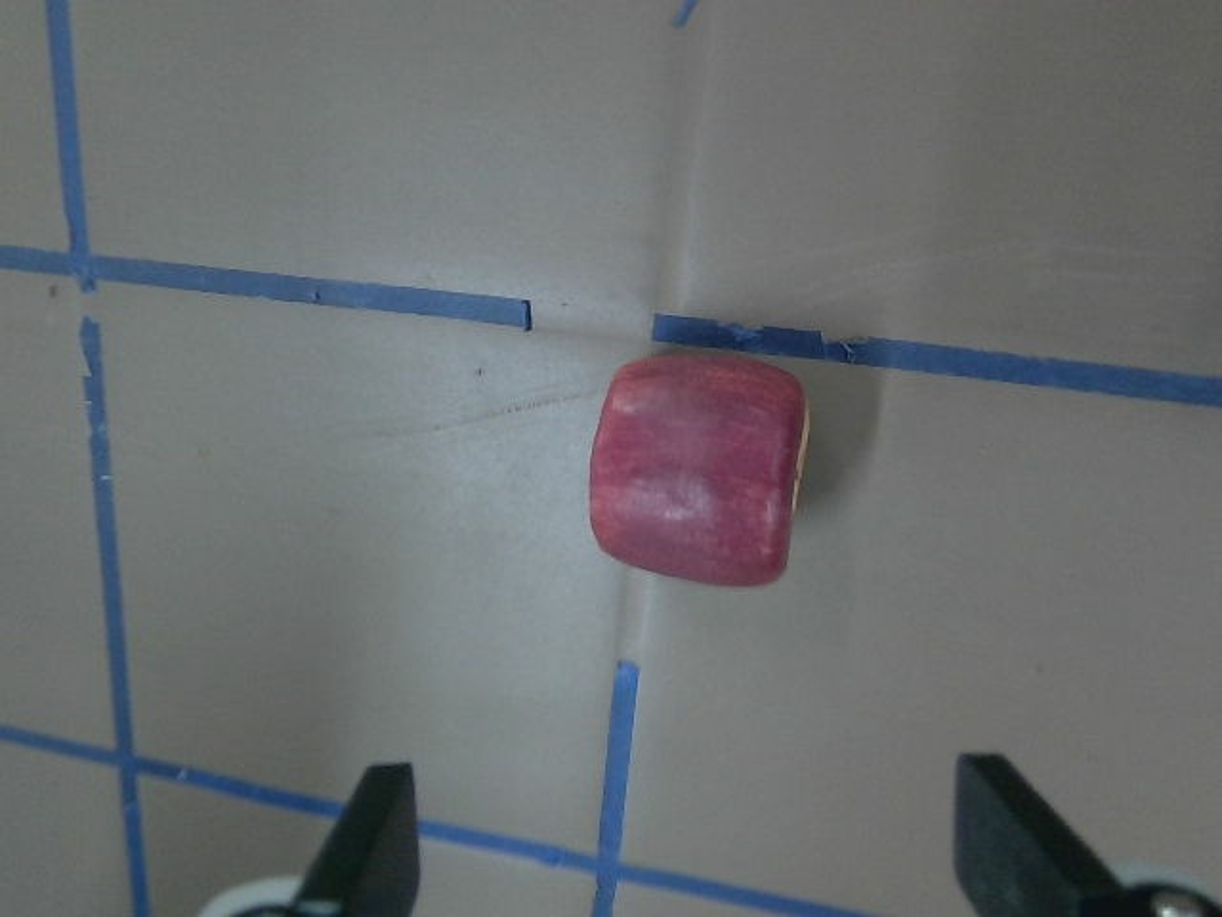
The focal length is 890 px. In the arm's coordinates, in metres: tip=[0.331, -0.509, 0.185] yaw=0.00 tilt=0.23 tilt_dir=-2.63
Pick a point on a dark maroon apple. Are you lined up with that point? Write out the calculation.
Dark maroon apple: pixel (701, 434)
Spot straight below the gripper: (729, 565)
Offset right in the image ≈ -0.008 m
Offset up in the image ≈ 0.040 m
Image right, in the arm's axes = (cos(yaw), sin(yaw)) = (cos(0.00), sin(0.00)) = (1.000, 0.000)
Image up, in the arm's axes = (-sin(yaw), cos(yaw)) = (0.000, 1.000)
Move = offset right × image right + offset up × image up = -0.008 × (1.000, 0.000) + 0.040 × (0.000, 1.000) = (-0.008, 0.040) m
New position = tip + move = (0.331, -0.509) + (-0.008, 0.040) = (0.323, -0.469) m
Distance to move = √((-0.008)² + 0.040²) = 0.041 m
Lined up (within 0.02 m)? 0.041 ≥ 0.02, so no
